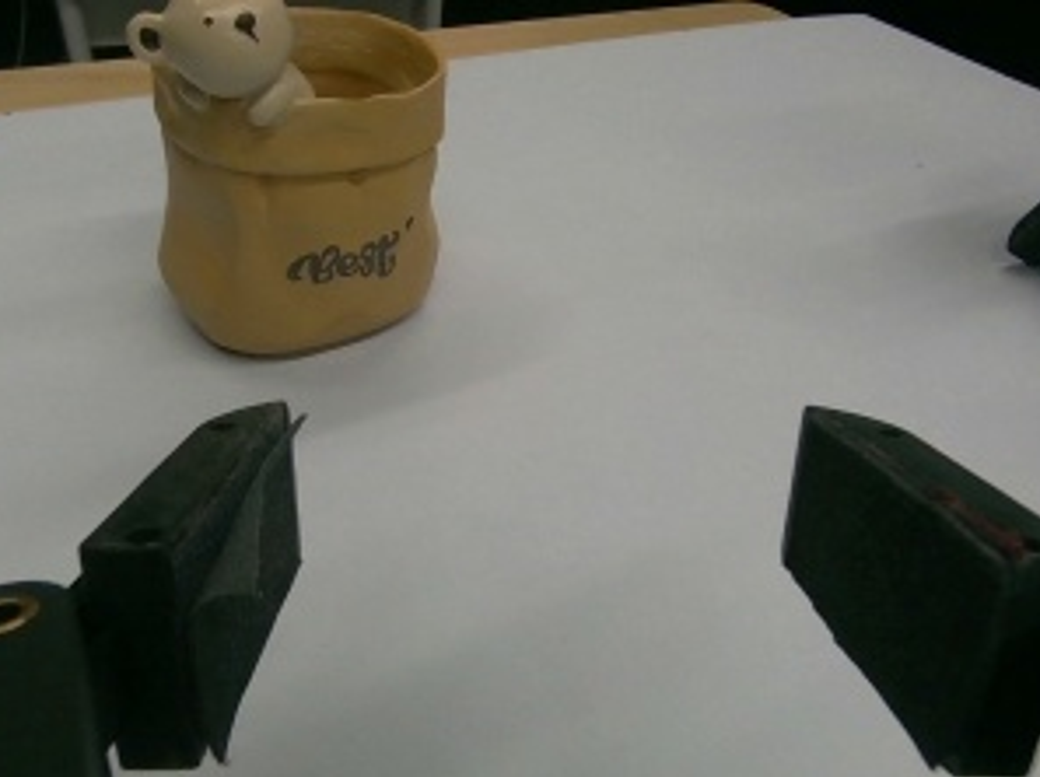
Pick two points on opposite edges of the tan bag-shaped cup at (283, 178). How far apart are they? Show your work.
Real size ≈ 7.4 cm
Edges: (166, 178), (435, 178)
Size in the image = 435 - 166 = 269 px
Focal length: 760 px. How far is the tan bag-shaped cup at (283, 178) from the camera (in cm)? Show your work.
Depth = focal length * real size / size in the image = 760 * 7.4 / 269 = 20.9 cm
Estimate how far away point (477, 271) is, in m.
0.278
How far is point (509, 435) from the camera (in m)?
0.220
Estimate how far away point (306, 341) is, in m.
0.228
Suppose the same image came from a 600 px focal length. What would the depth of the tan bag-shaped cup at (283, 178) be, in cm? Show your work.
Depth = focal length * real size / size in the image = 600 * 7.4 / 269 = 16.5 cm
